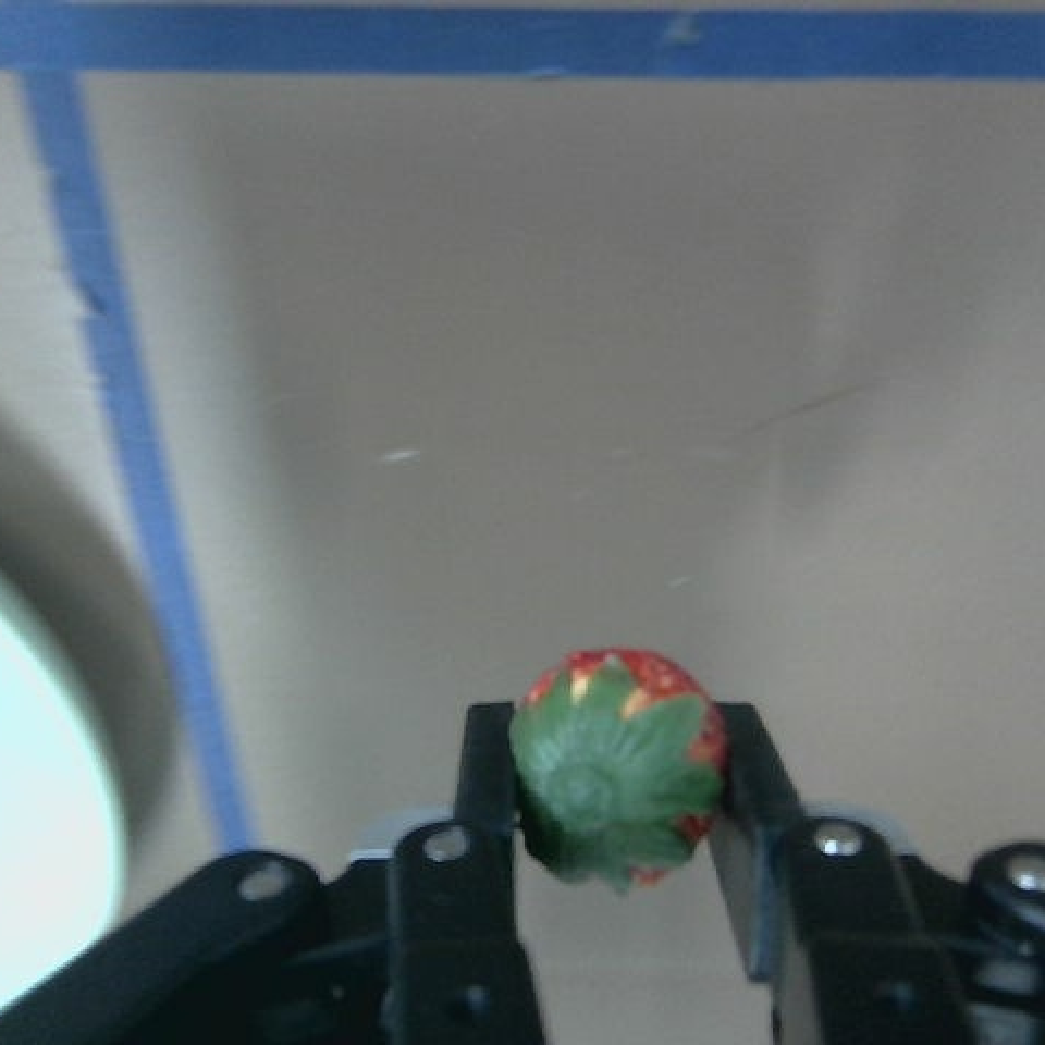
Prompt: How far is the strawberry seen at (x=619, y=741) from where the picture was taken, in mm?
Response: 126

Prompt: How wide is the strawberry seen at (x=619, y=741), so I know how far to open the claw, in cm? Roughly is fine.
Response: 3

